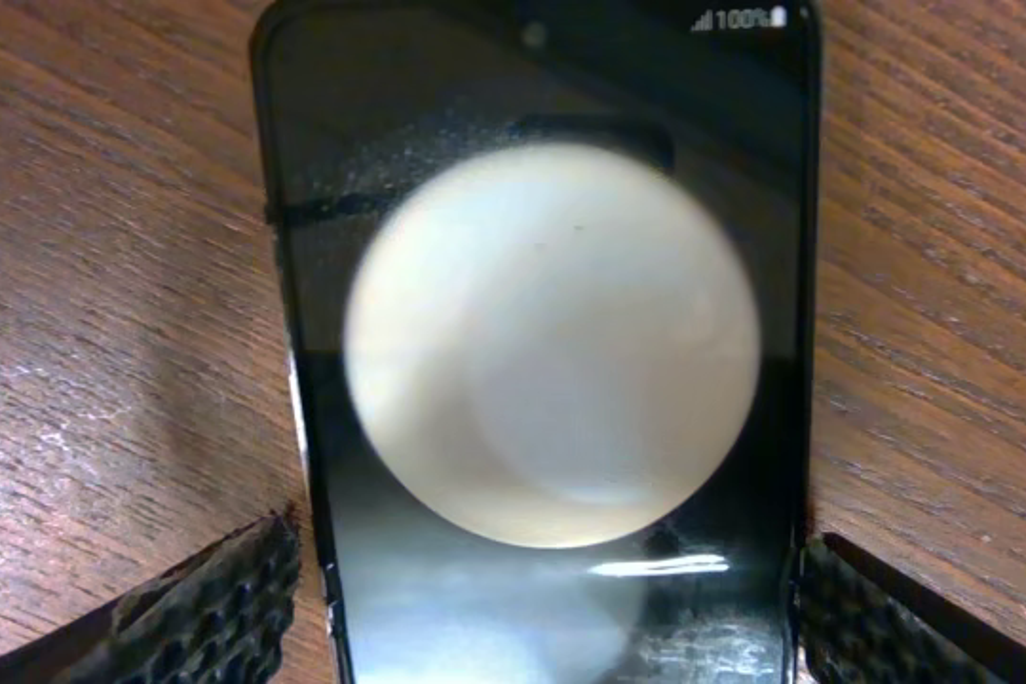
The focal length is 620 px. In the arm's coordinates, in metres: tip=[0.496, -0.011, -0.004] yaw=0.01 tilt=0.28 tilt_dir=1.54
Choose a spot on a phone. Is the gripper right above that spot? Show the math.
Phone: pixel (411, 84)
Going straight down, the gripper lands at: (551, 561)
Gap right in the picture: about -0.018 m
Gap up in the picture: about 0.069 m
Picture right, in the arm's axes = (cos(yaw), sin(yaw)) = (cos(0.01), sin(0.01)) = (1.000, 0.010)
Picture up, in the arm's axes = (-sin(yaw), cos(yaw)) = (-0.010, 1.000)
Move = gap right * picture right + gap up * picture up = -0.018 * (1.000, 0.010) + 0.069 * (-0.010, 1.000) = (-0.019, 0.069) m
New position = tip + move = (0.496, -0.011) + (-0.019, 0.069) = (0.477, 0.058) m
Distance to move = sqrt((-0.019)^2 + 0.069^2) = 0.072 m
Lined up (within 0.02 m)? 0.072 >= 0.02, so no
